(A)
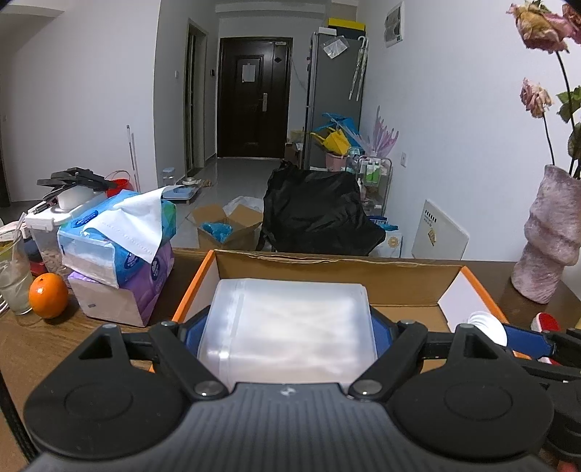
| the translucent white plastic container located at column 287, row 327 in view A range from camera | 0.1 m |
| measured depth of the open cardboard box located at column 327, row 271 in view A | 0.3 m |
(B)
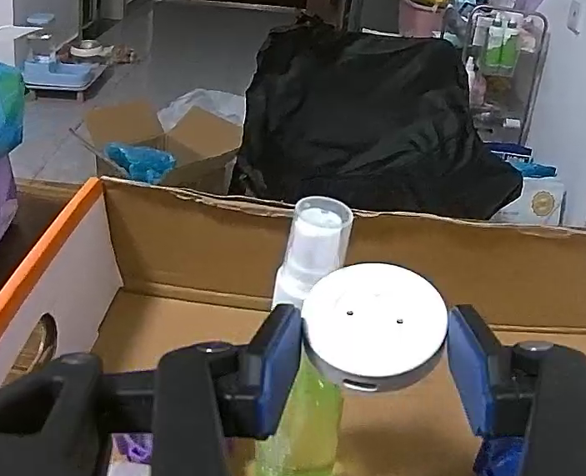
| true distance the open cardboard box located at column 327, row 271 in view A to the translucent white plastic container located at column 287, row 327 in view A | 0.2 m |
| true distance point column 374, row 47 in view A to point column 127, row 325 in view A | 2.8 m |
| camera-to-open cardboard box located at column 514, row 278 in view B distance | 0.3 m |
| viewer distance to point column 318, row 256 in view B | 0.2 m |
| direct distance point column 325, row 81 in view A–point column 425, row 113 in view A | 1.5 m |
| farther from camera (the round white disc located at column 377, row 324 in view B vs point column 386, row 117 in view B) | Point column 386, row 117 in view B |
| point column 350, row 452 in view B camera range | 0.3 m |
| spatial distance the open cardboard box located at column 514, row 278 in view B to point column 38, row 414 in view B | 0.3 m |
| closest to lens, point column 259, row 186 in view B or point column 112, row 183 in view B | Point column 112, row 183 in view B |
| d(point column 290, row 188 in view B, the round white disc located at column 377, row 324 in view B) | 1.1 m |
